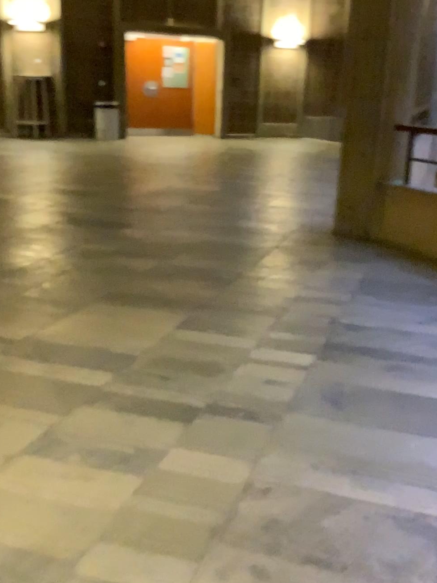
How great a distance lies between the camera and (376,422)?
266 centimetres

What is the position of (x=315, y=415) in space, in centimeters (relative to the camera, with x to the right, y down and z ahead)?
(37, 47, 270)

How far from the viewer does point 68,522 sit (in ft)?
6.58

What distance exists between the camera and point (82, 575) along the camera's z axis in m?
1.79

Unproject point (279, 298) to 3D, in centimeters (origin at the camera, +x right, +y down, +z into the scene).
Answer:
(35, 4, 413)

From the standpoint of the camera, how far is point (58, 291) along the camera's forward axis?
162 inches

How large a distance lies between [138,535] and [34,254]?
10.6ft

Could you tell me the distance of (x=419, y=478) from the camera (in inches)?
89.6

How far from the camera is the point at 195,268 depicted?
470 centimetres

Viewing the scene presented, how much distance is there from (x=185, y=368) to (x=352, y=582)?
4.77ft

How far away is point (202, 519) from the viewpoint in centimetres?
203

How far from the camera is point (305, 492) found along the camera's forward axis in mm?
2186

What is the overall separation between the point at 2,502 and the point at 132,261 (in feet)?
9.24

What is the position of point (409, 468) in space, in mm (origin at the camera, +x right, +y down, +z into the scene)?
(625, 581, 2336)

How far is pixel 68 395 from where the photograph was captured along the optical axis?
2811mm
